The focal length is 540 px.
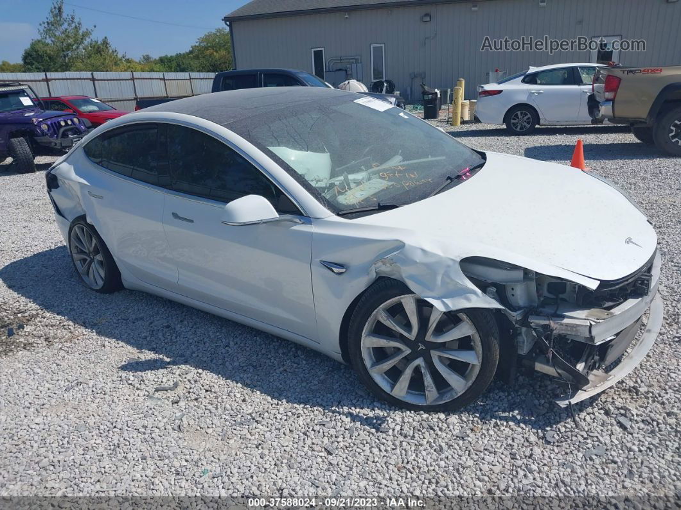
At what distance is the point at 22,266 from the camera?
5.60 meters

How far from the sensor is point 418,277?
8.78ft

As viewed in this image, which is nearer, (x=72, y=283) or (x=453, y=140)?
(x=453, y=140)

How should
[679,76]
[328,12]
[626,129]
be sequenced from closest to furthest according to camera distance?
[679,76]
[626,129]
[328,12]

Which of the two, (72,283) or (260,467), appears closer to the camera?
(260,467)

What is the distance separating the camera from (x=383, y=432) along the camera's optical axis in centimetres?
280

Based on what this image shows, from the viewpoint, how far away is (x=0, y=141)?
11477 millimetres

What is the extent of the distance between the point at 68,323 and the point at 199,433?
78.3 inches

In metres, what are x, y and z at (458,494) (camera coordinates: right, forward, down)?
(0.52, 2.39, 1.06)

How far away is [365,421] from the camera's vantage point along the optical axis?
288cm

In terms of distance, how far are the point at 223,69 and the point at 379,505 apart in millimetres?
53576

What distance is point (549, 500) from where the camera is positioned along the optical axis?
232cm

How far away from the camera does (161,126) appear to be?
153 inches

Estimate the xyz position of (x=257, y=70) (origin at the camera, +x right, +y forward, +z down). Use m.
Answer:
(-1.94, 12.73, -4.35)

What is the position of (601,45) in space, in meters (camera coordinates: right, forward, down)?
(9.88, 20.50, -7.92)

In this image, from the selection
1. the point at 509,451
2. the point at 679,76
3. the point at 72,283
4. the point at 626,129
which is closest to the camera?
the point at 509,451

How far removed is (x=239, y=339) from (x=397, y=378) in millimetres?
1336

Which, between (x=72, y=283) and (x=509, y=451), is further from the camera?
(x=72, y=283)

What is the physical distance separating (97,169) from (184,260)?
1.34 metres

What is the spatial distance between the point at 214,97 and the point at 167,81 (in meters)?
28.9

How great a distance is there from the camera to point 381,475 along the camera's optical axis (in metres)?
2.53

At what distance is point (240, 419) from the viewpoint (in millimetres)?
2988

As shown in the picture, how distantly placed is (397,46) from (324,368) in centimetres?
2233
